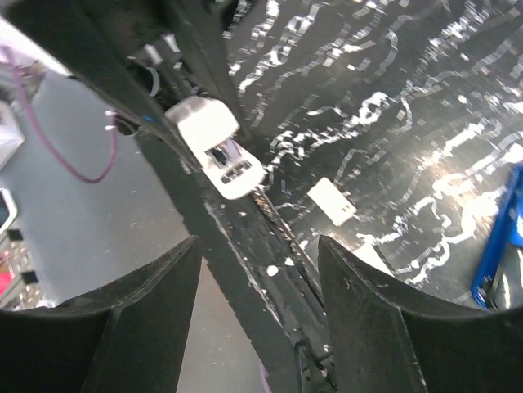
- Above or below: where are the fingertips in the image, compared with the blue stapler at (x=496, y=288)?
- In the image, the fingertips are above the blue stapler at (x=496, y=288).
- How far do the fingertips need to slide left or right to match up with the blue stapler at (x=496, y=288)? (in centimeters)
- Should be 21.5 centimeters to the right.
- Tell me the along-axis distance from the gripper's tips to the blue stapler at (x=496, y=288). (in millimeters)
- Close to 44 millimeters.
